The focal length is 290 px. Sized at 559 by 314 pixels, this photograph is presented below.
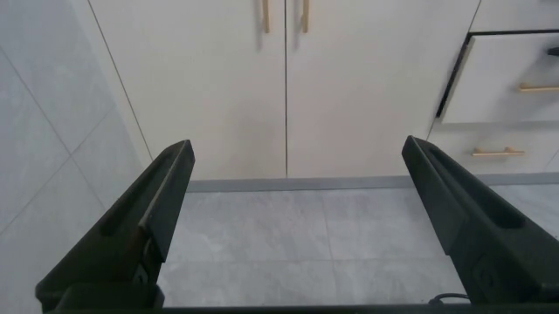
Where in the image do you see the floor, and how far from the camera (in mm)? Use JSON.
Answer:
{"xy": [288, 243], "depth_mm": 874}

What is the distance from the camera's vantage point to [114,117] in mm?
731

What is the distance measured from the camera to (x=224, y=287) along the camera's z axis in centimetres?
77.1

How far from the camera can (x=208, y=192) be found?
1054 mm

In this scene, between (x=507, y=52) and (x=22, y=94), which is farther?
(x=507, y=52)

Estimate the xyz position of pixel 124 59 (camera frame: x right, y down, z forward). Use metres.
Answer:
(-0.358, -0.236, 0.663)

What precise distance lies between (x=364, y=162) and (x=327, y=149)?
0.134m

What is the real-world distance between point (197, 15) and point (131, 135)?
0.398 meters

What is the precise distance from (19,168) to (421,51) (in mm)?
825

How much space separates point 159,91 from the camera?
0.717 metres

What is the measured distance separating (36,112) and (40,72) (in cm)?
7.4

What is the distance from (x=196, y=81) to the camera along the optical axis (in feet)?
2.302

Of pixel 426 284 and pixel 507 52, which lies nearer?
pixel 507 52

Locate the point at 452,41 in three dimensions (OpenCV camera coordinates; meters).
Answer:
(0.394, -0.271, 0.643)

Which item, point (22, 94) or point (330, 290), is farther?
point (330, 290)

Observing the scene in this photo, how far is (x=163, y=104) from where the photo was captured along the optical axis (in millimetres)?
742

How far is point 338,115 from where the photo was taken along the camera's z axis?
2.537ft

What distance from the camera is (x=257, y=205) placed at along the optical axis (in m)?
1.004
